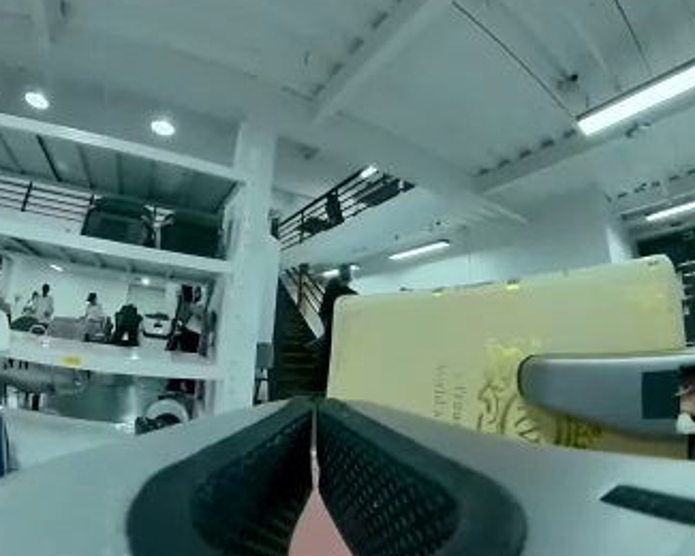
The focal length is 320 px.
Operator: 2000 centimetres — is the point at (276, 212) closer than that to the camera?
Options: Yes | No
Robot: Yes
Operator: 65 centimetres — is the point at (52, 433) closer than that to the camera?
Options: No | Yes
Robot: No
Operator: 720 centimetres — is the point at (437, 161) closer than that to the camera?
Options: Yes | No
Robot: Yes
